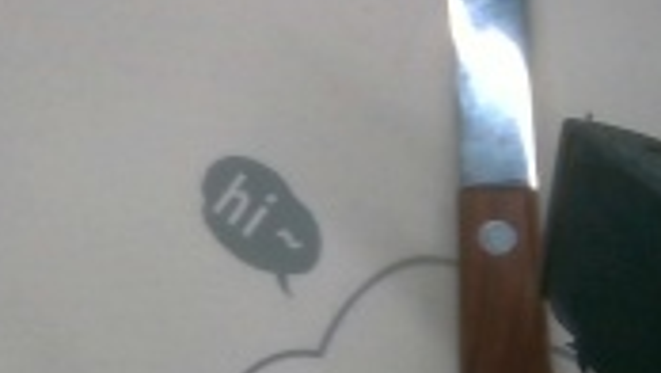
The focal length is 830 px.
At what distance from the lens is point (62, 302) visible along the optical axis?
0.594 ft

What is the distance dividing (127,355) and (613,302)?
10.8 cm

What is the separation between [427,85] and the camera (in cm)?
17.3

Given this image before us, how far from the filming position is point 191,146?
7.25 inches

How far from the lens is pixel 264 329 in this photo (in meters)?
0.167

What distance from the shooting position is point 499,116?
6.45 inches

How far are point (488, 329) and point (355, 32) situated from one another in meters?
0.069

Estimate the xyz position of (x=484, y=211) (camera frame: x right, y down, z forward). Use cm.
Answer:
(2.6, 0.4, 15.3)

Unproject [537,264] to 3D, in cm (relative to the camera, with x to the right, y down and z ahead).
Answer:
(3.2, 1.2, 14.2)

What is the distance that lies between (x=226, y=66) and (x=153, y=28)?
0.078 feet

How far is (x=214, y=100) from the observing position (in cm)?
18.6

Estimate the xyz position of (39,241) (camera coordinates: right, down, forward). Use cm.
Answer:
(-6.8, 1.3, 18.7)

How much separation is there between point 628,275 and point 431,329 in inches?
2.73

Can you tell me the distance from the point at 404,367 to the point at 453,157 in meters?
0.040

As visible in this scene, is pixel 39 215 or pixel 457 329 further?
pixel 39 215

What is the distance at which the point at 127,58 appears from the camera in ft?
0.644

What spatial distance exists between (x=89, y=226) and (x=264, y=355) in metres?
0.052

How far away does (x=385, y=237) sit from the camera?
0.166 metres

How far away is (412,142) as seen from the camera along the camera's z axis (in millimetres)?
170
